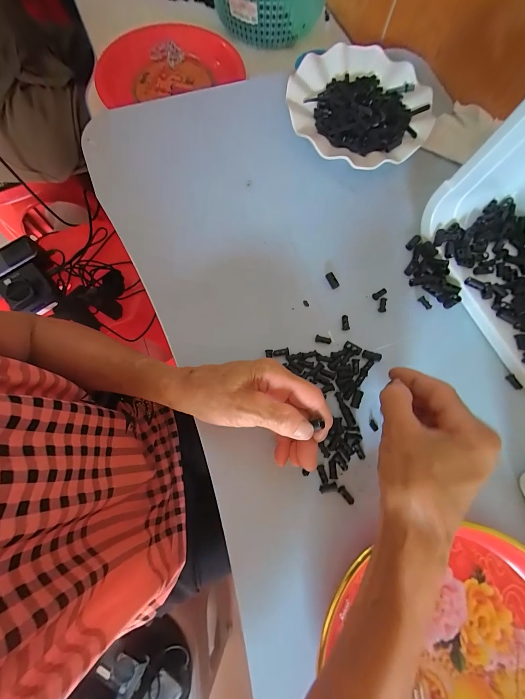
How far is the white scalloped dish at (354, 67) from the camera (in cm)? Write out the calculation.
Endpoints: (285, 98), (433, 98)
Actual span ~ 17.9 cm
Apparent span = 433 - 285 = 148 px
Focal length ~ 280 px
Distance from the camera = focal length * actual span / apparent span = 280 * 17.9 / 148 = 33.9 cm
